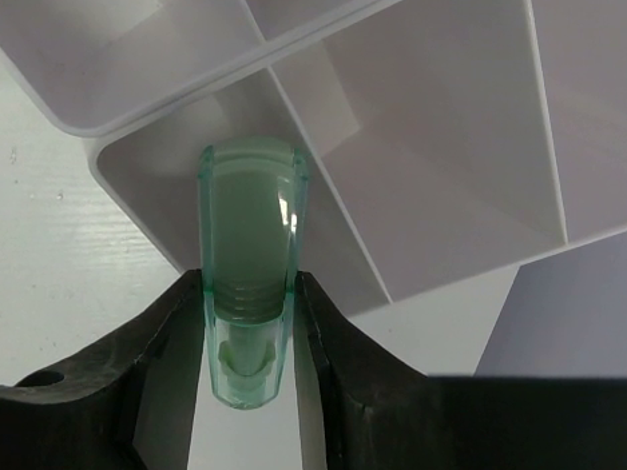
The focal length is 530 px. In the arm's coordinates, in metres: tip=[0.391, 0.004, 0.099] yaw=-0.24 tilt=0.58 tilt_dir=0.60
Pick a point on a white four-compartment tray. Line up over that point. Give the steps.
White four-compartment tray: pixel (472, 59)
Going straight down, the gripper lands at: (247, 283)
Gap right in the picture ≈ 0.059 m
Gap up in the picture ≈ 0.060 m
Picture right, in the arm's axes = (cos(yaw), sin(yaw)) = (cos(-0.24), sin(-0.24)) = (0.971, -0.238)
Picture up, in the arm's axes = (-sin(yaw), cos(yaw)) = (0.238, 0.971)
Move = gap right · picture right + gap up · picture up = 0.059 · (0.971, -0.238) + 0.060 · (0.238, 0.971) = (0.072, 0.044) m
New position = tip + move = (0.391, 0.004) + (0.072, 0.044) = (0.463, 0.048) m
Length of the move = √(0.072² + 0.044²) = 0.084 m
Lined up before moving (within 0.02 m)? 0.084 ≥ 0.02, so no
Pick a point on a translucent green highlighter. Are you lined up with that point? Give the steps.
Translucent green highlighter: pixel (252, 176)
Going straight down, the gripper lands at: (247, 283)
Gap right in the picture ≈ 0.000 m
Gap up in the picture ≈ 0.035 m
Picture right, in the arm's axes = (cos(yaw), sin(yaw)) = (cos(-0.24), sin(-0.24)) = (0.971, -0.238)
Picture up, in the arm's axes = (-sin(yaw), cos(yaw)) = (0.238, 0.971)
Move = gap right · picture right + gap up · picture up = 0.000 · (0.971, -0.238) + 0.035 · (0.238, 0.971) = (0.008, 0.034) m
New position = tip + move = (0.391, 0.004) + (0.008, 0.034) = (0.399, 0.038) m
Length of the move = √(0.008² + 0.034²) = 0.035 m
Lined up (within 0.02 m)? 0.035 ≥ 0.02, so no
